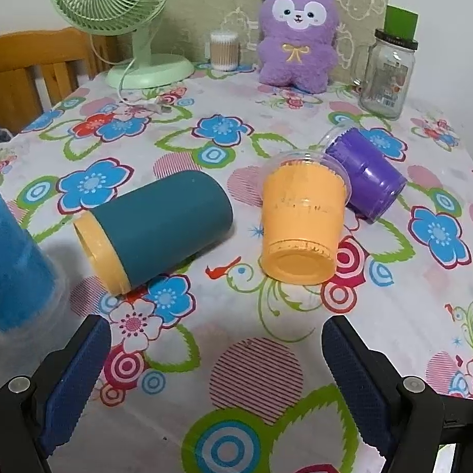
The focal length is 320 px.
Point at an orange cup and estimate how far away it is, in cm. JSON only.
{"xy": [305, 195], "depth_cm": 21.0}
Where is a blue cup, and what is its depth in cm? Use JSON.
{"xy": [8, 281], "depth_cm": 14.6}
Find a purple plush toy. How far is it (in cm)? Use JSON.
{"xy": [299, 15], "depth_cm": 41.5}
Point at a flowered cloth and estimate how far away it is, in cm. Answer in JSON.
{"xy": [216, 424], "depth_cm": 16.4}
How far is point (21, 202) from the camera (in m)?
0.303
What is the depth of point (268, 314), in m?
0.216
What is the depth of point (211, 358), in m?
0.194
